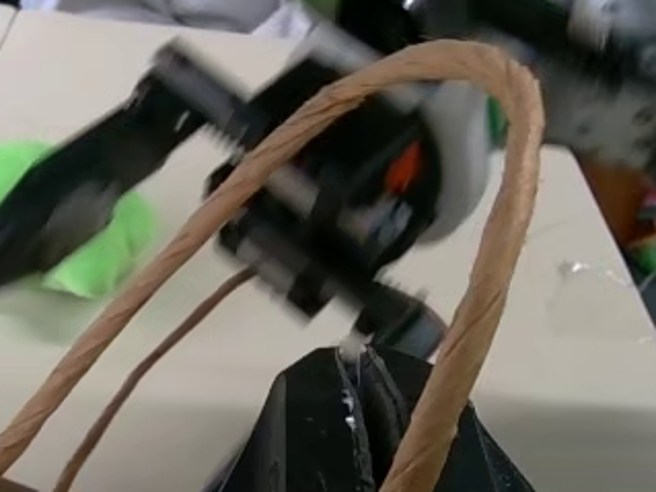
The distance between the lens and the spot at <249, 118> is 19.8 centimetres.
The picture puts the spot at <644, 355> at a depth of 42.3 centimetres.
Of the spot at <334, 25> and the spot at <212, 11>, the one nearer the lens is the spot at <334, 25>.
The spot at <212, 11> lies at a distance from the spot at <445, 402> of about 83.5 centimetres.
